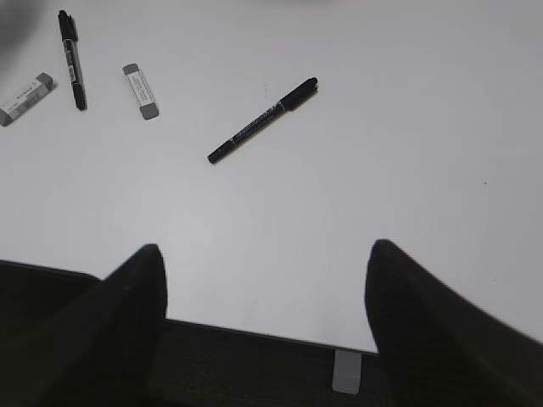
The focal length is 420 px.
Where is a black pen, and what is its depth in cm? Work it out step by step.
Pixel: (304, 91)
Opposite edges: (209, 161), (317, 82)
Apparent size = sqrt((317 - 209)**2 + (161 - 82)**2) = 134 px
True size ~ 13.4 cm
Distance from the camera = focal length * true size / apparent size = 420 * 13.4 / 134 = 42.0 cm
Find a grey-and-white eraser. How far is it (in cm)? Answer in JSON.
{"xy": [146, 101], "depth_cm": 40.0}
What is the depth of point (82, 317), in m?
0.081
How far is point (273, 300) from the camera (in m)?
0.323
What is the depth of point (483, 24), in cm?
46.4
